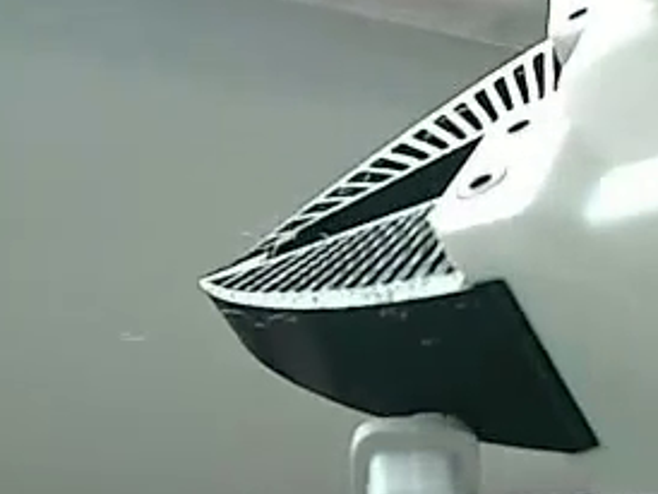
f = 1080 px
Of the spot at pixel (75, 193) and the spot at pixel (611, 243), the camera is closer to the spot at pixel (611, 243).
Of the spot at pixel (541, 480) and the spot at pixel (193, 389), the camera is closer to the spot at pixel (193, 389).
Of the spot at pixel (567, 377) and the spot at pixel (51, 20), the camera is closer to the spot at pixel (567, 377).
The distance from the camera to the spot at pixel (212, 8) is 44 centimetres.
Measured point to point, the spot at pixel (567, 377) and the spot at pixel (193, 389) are 37 centimetres apart.
